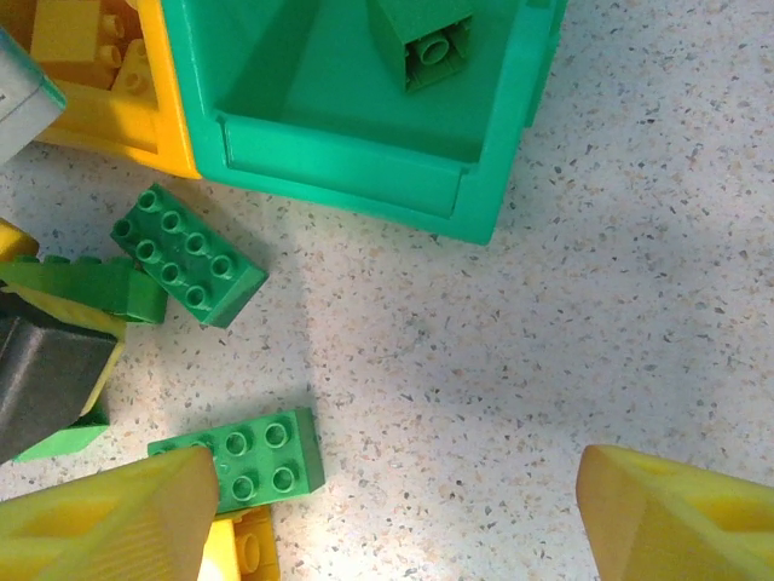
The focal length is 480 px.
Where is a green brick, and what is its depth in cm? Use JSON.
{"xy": [114, 287], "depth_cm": 19.1}
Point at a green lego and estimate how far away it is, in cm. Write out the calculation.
Pixel: (197, 266)
Endpoints: (131, 211), (243, 306)
Apparent size = √((243 − 131)² + (306 − 211)²) = 147 px
Real size ≈ 6.5 cm
Depth = focal length × real size / apparent size = 480 × 6.5 / 147 = 21.2 cm
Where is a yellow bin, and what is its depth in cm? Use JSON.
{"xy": [103, 49], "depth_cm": 21.5}
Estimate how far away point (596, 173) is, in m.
0.197
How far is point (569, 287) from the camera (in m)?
0.190
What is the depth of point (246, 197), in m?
0.222
